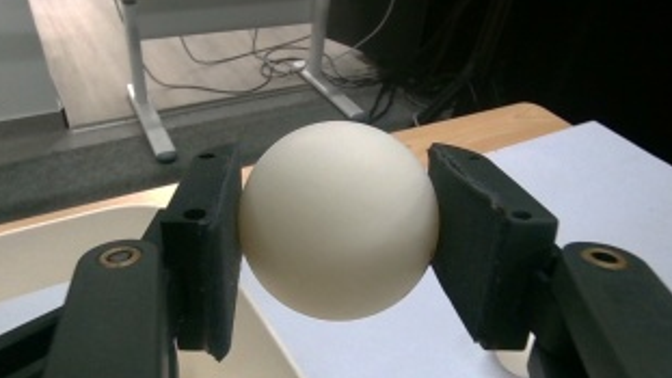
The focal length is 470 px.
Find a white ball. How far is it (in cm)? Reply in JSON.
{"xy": [338, 217], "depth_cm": 9.8}
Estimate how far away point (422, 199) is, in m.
0.104
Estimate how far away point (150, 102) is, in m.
1.794
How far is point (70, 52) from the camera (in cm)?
214.3
